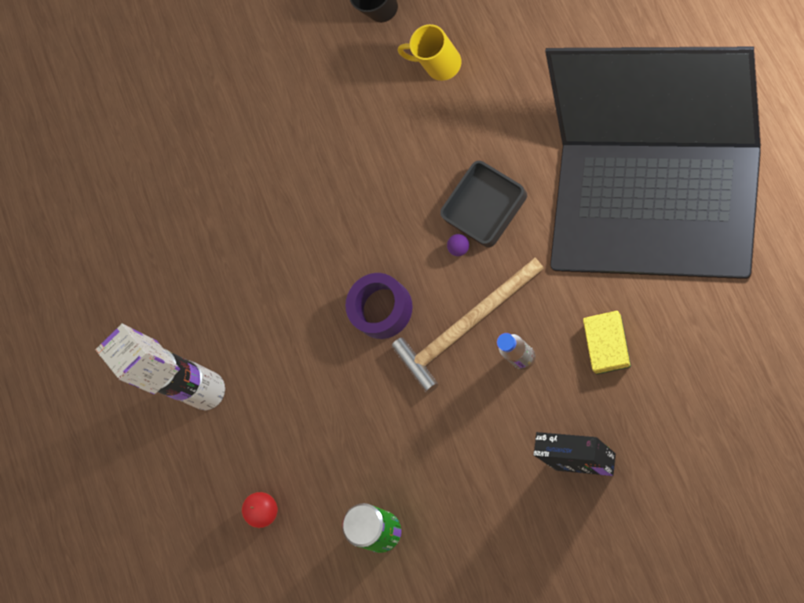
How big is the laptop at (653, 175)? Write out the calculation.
Physical size ≈ 39.3 cm
Edge pixels: (652, 47), (654, 275)
Size in the image = √((654 − 652)² + (275 − 47)²) = 228 px
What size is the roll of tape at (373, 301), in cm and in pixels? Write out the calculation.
Physical size ≈ 12.0 cm
Edge pixels: (352, 287), (406, 323)
Size in the image = √((406 − 352)² + (323 − 287)²) = 65 px
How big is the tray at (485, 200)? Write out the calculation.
Physical size ≈ 12.9 cm
Edge pixels: (464, 233), (503, 174)
Size in the image = √((503 − 464)² + (233 − 174)²) = 71 px
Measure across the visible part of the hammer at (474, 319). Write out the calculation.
Physical size ≈ 29.5 cm
Edge pixels: (409, 369), (542, 269)
Size in the image = √((542 − 409)² + (369 − 269)²) = 166 px
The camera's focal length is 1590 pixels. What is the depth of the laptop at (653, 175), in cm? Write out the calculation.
Distance = focal length × physical size ÷ size in the image = 1590 × 39.3 ÷ 228 = 274.1 cm
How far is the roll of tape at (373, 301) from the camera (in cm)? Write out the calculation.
Distance = focal length × physical size ÷ size in the image = 1590 × 12.0 ÷ 65 = 293.5 cm
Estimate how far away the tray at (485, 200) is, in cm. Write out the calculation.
Distance = focal length × physical size ÷ size in the image = 1590 × 12.9 ÷ 71 = 288.9 cm
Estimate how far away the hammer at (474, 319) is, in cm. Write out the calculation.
Distance = focal length × physical size ÷ size in the image = 1590 × 29.5 ÷ 166 = 282.6 cm
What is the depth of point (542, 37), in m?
2.95
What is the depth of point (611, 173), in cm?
283.0
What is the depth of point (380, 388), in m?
2.88
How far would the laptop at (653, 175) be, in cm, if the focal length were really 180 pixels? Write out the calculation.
Distance = focal length × physical size ÷ size in the image = 180 × 39.3 ÷ 228 = 31.0 cm
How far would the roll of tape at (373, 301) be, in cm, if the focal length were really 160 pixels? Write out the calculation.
Distance = focal length × physical size ÷ size in the image = 160 × 12.0 ÷ 65 = 29.5 cm
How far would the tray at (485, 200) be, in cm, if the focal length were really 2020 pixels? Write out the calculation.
Distance = focal length × physical size ÷ size in the image = 2020 × 12.9 ÷ 71 = 367.0 cm
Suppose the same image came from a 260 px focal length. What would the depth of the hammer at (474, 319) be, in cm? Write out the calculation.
Distance = focal length × physical size ÷ size in the image = 260 × 29.5 ÷ 166 = 46.2 cm
